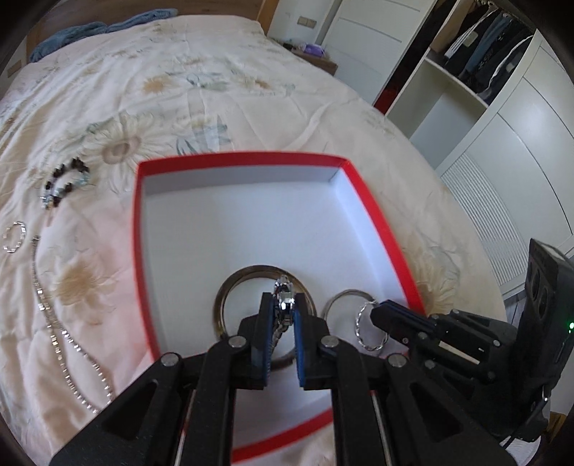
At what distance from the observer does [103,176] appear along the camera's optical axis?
16.0 centimetres

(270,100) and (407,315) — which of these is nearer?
(407,315)

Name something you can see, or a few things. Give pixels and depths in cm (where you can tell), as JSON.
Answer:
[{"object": "dark bead bracelet", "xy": [66, 181]}, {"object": "long sparkling chain", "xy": [59, 345]}, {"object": "red box", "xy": [362, 201], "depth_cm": 21.5}]

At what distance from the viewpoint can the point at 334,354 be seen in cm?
6.8

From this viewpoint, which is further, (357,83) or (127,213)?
(357,83)

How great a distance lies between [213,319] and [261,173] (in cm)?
13.3

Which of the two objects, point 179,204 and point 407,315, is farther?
point 179,204

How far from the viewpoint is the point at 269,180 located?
0.686 ft

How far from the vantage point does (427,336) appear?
11.5 centimetres

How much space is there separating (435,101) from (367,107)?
1374 millimetres

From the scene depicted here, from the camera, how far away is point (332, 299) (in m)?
0.179

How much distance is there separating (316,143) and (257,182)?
0.390 ft

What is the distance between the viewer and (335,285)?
0.188 m

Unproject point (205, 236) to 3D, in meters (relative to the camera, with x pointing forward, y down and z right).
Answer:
(0.166, -0.004, -0.062)

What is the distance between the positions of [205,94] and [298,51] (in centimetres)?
146.7

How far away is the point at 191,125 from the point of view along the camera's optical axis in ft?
0.733

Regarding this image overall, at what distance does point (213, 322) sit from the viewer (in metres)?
0.140

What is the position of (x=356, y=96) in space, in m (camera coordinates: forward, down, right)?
(0.472, -0.385, 0.193)
